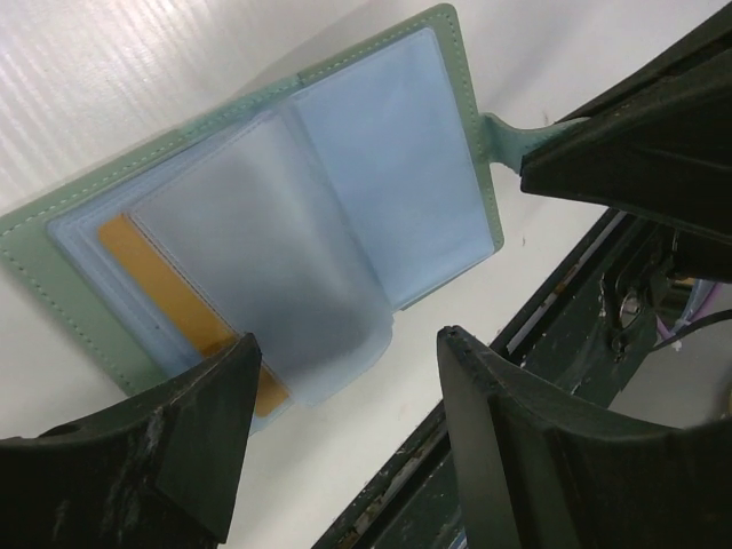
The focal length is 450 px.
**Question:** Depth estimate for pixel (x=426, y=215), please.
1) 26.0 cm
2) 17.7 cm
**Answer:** 2)

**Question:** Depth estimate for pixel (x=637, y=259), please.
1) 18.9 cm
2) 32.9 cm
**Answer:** 2)

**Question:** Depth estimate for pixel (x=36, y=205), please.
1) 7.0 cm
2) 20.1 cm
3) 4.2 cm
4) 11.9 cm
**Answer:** 4)

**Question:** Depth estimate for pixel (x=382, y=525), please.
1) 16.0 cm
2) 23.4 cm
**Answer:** 2)

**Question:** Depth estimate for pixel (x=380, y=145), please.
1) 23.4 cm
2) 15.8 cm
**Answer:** 2)

